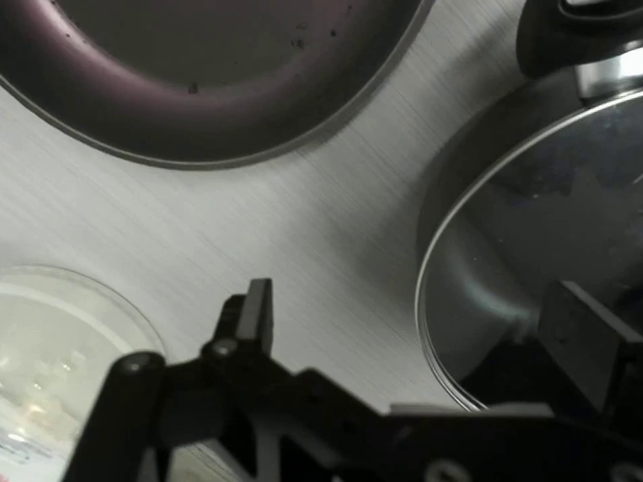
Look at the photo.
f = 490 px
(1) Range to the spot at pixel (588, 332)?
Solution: About 13.6 centimetres.
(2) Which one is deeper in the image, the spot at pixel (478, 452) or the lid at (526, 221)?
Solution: The lid at (526, 221).
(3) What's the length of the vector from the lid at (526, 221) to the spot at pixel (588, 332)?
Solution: About 25.5 centimetres.
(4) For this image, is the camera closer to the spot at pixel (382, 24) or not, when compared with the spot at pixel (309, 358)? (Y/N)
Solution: Y.
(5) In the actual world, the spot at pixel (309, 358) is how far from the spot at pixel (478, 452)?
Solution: About 41.2 centimetres.
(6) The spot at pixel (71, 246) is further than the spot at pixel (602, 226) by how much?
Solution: About 9.1 centimetres.
